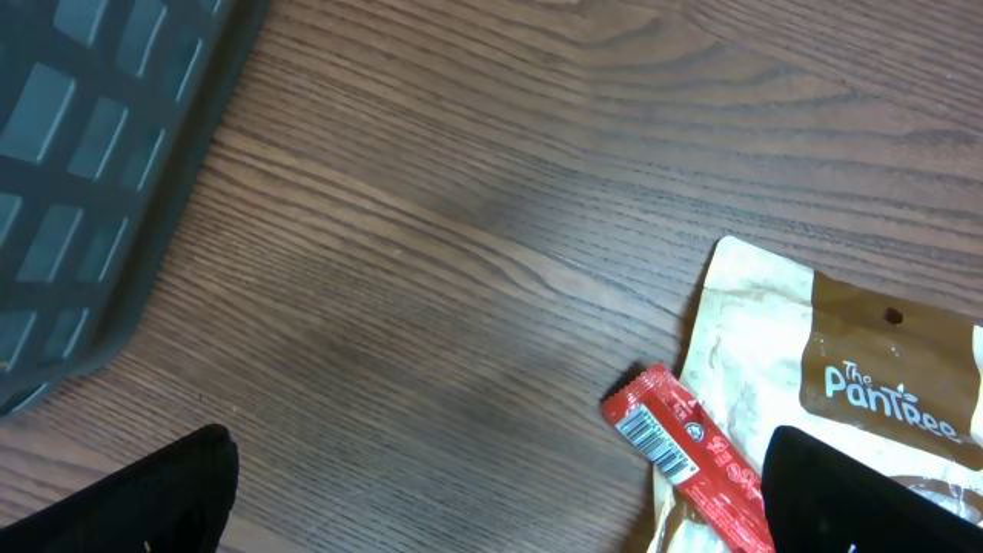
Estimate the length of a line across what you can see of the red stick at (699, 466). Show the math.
Physical size: about 2.9 cm
Edge pixels: (676, 489), (729, 439)
Size in pixels = sqrt((729 - 676)^2 + (489 - 439)^2) = 73 px
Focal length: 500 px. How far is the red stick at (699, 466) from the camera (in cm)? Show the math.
Depth = focal length * physical size / size in pixels = 500 * 2.9 / 73 = 19.9 cm
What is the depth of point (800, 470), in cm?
8.0
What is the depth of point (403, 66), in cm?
23.1
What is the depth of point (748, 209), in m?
0.222
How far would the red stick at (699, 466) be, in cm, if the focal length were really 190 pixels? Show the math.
Depth = focal length * physical size / size in pixels = 190 * 2.9 / 73 = 7.5 cm
